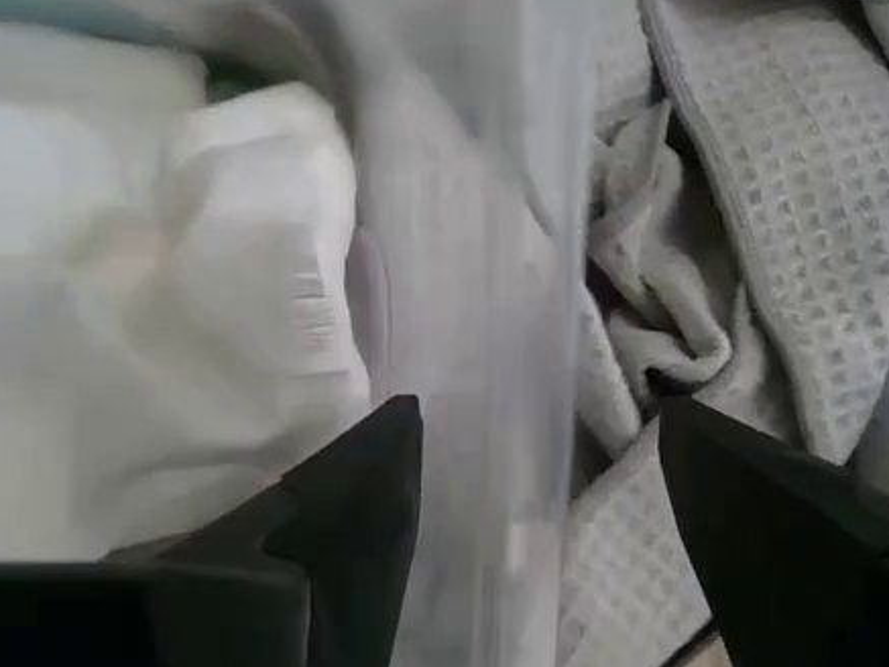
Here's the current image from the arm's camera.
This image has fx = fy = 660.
Q: lateral offset of the grey waffle towel at column 867, row 318 from the end effector's fingertips. Reply in plain English.
Answer: Looks like 10.5 centimeters right.
